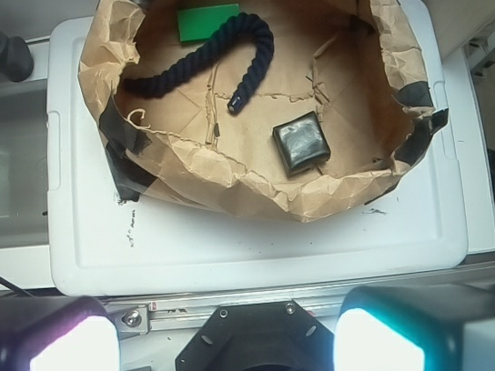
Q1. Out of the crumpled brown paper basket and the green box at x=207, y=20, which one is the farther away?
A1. green box

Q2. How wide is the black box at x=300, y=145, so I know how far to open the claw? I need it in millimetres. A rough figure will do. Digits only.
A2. 43

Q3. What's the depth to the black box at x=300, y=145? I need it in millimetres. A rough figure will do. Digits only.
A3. 274

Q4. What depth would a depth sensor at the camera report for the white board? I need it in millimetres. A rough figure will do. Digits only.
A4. 291

